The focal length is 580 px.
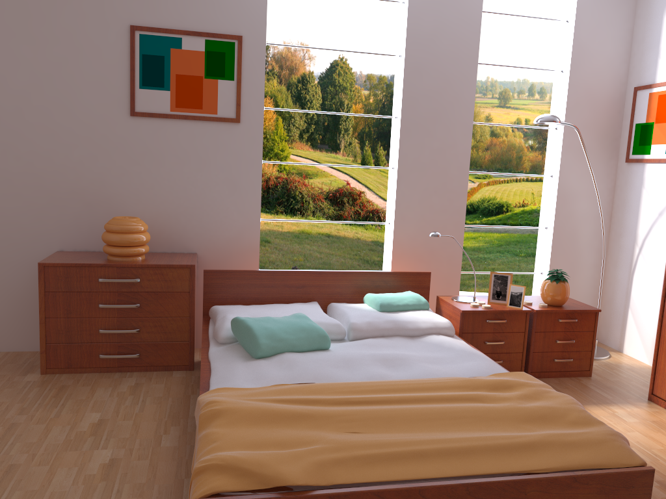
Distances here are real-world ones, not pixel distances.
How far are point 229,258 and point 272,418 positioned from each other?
1.82 m

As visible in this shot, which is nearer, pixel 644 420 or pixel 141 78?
pixel 644 420

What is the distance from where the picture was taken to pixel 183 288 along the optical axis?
324 centimetres

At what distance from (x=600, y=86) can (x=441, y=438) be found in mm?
3158

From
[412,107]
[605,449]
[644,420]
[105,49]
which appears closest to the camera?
[605,449]

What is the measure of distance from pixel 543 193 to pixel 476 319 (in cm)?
143

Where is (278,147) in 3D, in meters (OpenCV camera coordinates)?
(-0.54, -1.00, 5.69)

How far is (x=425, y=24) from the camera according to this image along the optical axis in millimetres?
3710

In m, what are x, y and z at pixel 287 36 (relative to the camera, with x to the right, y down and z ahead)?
(-0.44, -2.06, 5.55)

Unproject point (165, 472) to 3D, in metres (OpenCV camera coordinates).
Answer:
(-0.65, 0.86, 2.23)

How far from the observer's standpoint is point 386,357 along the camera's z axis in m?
2.72

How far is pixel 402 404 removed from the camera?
2160 millimetres

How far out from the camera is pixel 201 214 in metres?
3.59

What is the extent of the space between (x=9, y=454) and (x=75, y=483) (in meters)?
0.39

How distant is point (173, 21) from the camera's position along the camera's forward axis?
11.1 ft

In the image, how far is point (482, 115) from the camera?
19.1 feet

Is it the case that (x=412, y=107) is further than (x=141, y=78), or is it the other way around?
(x=412, y=107)

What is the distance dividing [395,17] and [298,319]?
3.93 metres

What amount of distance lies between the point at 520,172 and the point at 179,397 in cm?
427

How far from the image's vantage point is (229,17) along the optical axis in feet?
11.3

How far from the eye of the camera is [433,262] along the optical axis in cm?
397

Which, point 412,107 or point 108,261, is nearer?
point 108,261

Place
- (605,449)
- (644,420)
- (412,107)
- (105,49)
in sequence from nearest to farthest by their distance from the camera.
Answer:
(605,449) < (644,420) < (105,49) < (412,107)
